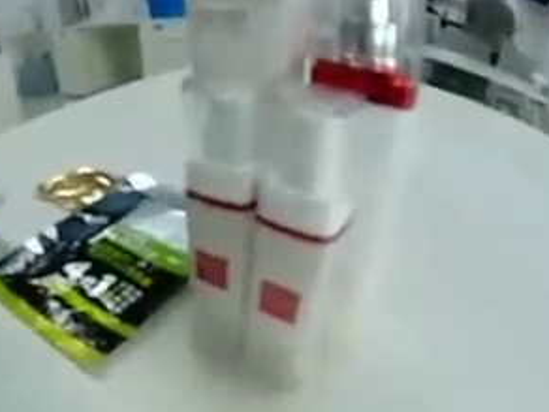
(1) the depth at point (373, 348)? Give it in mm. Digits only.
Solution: 195
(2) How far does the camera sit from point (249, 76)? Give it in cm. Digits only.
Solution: 15
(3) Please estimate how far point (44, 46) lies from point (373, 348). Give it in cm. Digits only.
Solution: 424
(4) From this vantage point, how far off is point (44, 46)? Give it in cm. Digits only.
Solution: 332
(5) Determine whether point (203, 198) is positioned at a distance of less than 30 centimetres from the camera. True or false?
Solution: True.
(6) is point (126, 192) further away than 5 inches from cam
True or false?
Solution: True.
